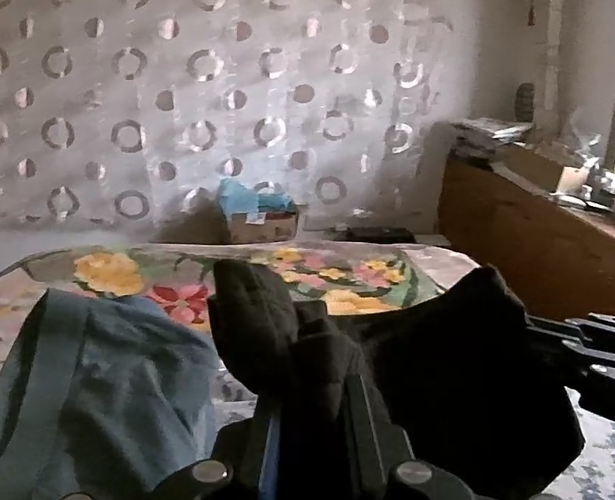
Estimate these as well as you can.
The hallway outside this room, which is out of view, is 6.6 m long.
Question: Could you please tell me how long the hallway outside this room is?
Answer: The hallway is 6.6 m long.

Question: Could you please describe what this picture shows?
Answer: Dark gripper jaws hold a piece of black fabric beside a blue-grey cloth, with a colourful floral covering, a box with something blue on top and a curtain patterned with circles behind them.

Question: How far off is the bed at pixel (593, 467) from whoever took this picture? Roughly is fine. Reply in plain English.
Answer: 1ft.

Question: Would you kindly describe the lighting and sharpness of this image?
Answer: The lighting is rather dim, and the image looks somewhat soft and grainy.

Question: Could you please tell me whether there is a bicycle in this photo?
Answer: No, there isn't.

